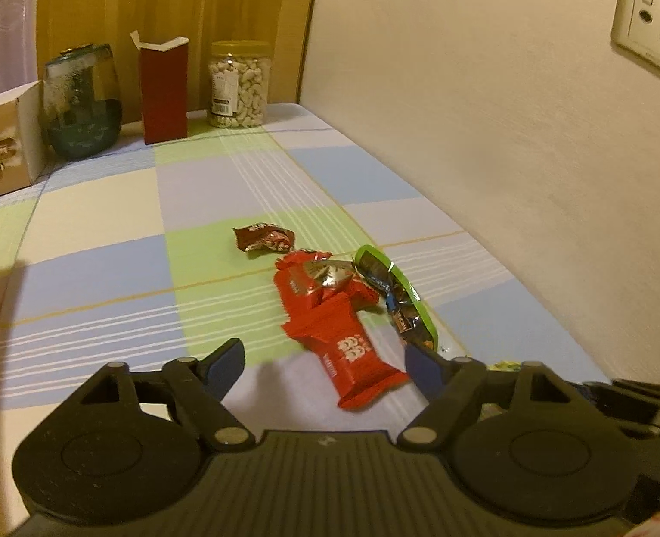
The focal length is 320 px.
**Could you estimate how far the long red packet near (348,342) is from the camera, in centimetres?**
17.4 cm

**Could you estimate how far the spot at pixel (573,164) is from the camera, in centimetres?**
20.5 cm

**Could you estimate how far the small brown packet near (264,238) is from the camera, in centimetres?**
24.8 cm

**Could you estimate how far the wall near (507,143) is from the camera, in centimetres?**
26.0 cm

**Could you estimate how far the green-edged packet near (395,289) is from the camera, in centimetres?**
20.9 cm

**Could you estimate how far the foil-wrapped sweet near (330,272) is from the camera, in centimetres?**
21.2 cm

